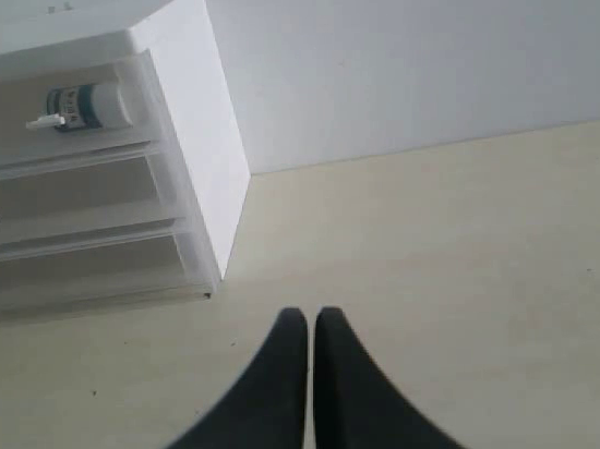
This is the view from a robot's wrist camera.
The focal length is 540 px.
pixel [272, 375] vs the bottle near [84, 107] nearer	pixel [272, 375]
farther from lens, pixel [91, 274] or pixel [539, 172]	pixel [539, 172]
distance from the bottle near [84, 107] to pixel [427, 384] (cm)	33
straight-line distance pixel [91, 274] to pixel [539, 172] (cm)	48
est. distance pixel [225, 400] to pixel [520, 256] (cm)	44
pixel [225, 400]-to-pixel [427, 384] depth gap (cm)	29
pixel [503, 88] range from camera (cm)	65
